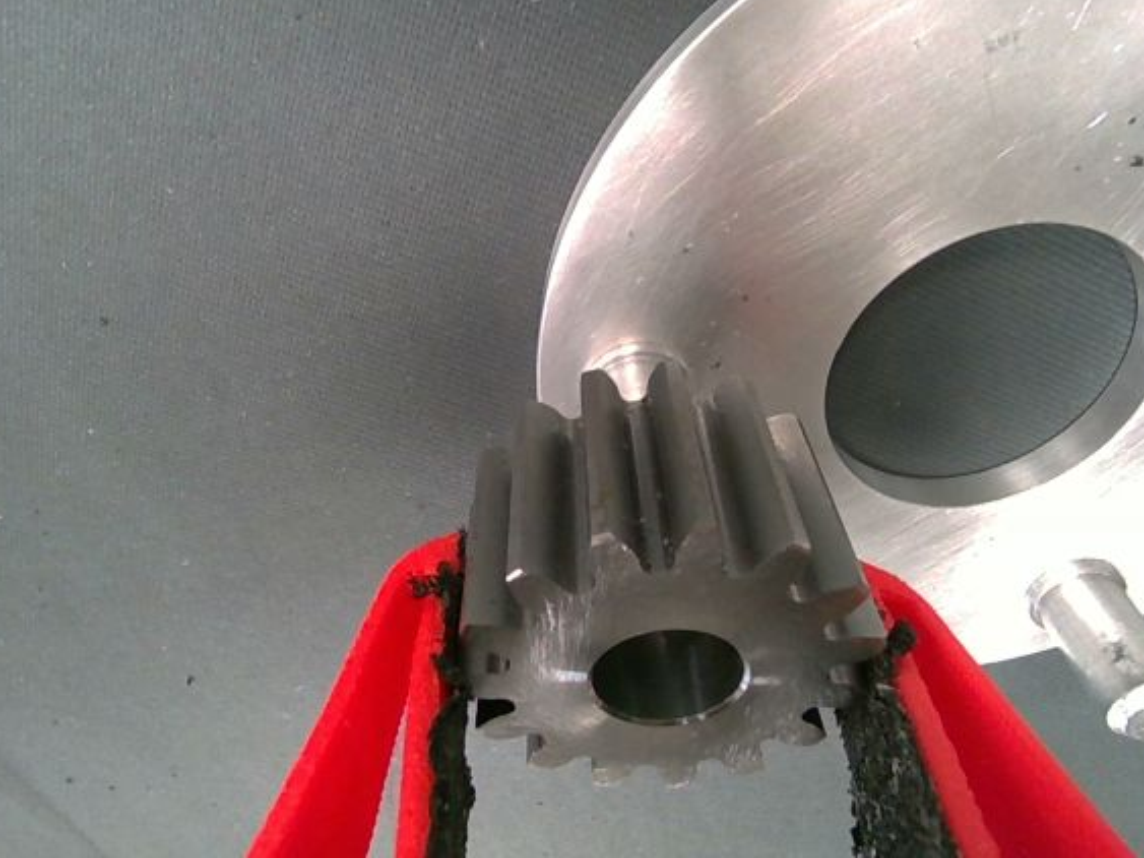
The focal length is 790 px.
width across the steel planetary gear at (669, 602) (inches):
1.4
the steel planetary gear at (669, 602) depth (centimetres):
7.0
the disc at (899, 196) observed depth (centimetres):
10.0
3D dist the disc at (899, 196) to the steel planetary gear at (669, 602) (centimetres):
6.2
